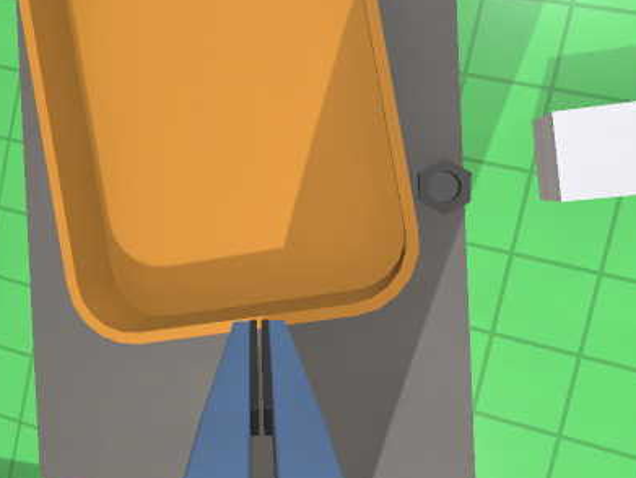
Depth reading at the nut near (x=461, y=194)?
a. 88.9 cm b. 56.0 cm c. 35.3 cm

c

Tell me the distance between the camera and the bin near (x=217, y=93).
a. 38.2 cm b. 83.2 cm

a

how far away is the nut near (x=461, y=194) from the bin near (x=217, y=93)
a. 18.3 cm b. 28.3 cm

a

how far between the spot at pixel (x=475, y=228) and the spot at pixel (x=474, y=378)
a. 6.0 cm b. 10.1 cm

b

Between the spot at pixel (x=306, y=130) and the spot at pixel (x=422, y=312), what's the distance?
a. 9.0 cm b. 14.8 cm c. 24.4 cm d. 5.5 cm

b

